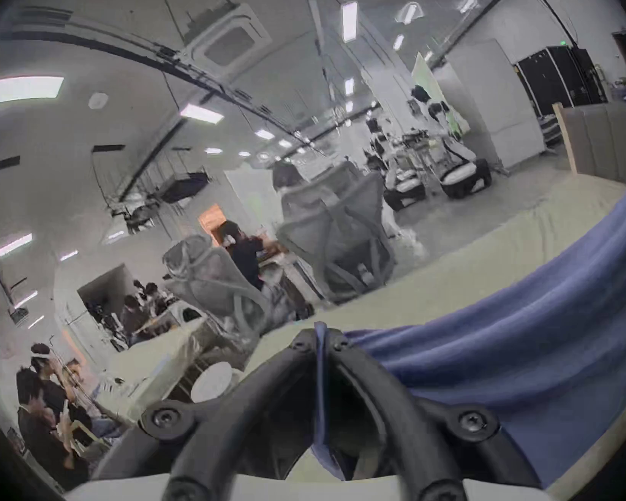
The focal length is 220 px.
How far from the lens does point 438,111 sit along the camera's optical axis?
6.367 feet

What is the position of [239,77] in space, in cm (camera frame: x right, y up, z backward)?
(-208.5, 479.4, -453.8)

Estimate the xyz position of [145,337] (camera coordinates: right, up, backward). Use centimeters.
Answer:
(-232.3, -123.2, -228.0)

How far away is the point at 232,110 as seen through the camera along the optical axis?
17.560 ft

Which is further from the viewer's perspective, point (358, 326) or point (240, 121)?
point (240, 121)

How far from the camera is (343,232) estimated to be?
0.92 metres

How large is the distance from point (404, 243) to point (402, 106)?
4.24 meters

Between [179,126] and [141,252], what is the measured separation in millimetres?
4152

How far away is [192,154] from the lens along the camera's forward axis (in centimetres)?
633.0

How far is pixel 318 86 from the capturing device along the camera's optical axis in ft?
19.45

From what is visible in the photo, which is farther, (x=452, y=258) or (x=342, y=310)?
(x=342, y=310)

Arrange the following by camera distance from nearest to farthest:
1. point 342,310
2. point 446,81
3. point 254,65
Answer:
point 342,310, point 446,81, point 254,65

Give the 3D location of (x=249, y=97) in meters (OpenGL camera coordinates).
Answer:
(-2.047, 4.838, -5.560)

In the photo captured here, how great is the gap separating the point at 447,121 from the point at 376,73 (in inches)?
141.08

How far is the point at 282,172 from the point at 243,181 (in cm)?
606.3

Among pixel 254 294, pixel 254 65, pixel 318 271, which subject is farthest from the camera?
pixel 254 65

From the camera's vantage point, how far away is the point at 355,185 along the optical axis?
829 mm

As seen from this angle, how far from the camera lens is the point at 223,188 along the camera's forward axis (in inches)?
249.18

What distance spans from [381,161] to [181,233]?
6440 mm

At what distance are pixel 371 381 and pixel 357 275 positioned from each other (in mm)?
1003

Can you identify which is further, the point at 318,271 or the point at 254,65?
the point at 254,65

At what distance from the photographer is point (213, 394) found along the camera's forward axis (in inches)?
33.42

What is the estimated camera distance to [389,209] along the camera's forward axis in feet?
12.07
